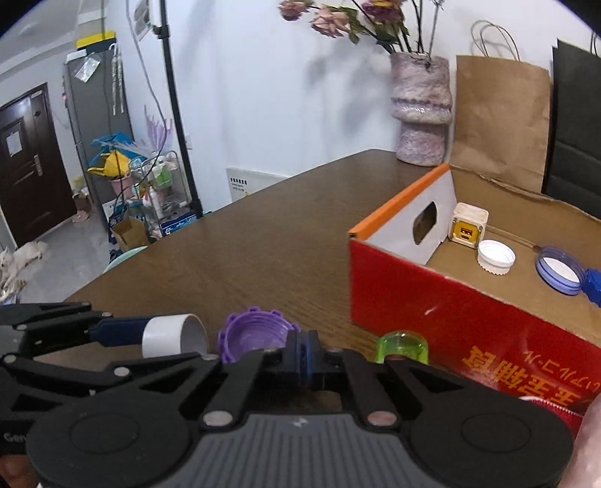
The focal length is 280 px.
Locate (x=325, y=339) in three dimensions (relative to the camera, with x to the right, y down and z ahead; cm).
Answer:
(1.7, 4.8, 19.3)

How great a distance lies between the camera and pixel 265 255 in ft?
0.944

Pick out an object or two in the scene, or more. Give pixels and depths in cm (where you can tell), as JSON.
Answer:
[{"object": "purple ribbed cap", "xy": [255, 337], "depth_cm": 14.6}, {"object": "red cardboard box", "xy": [450, 319], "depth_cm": 13.5}, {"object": "green cap", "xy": [402, 345], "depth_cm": 15.1}, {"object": "roll", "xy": [172, 335], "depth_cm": 13.8}, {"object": "white cap", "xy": [496, 257], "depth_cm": 22.0}, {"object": "blue lid", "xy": [559, 273]}]

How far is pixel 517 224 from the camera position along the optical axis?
0.258 m

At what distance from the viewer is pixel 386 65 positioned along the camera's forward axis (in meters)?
0.523

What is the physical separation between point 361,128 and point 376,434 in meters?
0.770

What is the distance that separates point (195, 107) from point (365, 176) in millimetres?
1140

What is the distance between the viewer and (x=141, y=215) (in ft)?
5.782

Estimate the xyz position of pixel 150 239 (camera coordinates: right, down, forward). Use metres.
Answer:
(-1.062, -0.223, 1.754)

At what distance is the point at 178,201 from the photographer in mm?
1675

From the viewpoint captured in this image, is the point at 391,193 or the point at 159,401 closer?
the point at 159,401

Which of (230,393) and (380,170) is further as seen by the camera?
(380,170)

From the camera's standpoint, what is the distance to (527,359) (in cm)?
10.7

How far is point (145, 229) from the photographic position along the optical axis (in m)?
1.744

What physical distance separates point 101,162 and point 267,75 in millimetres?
1830

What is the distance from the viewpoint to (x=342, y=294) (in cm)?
23.1

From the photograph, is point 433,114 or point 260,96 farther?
point 260,96

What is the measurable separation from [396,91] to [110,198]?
2636mm
